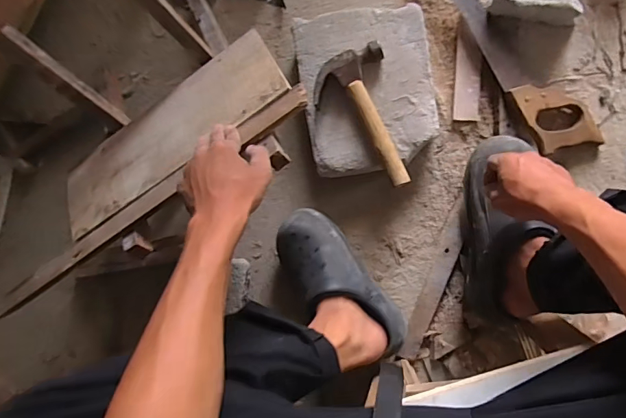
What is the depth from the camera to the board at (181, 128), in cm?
58.8
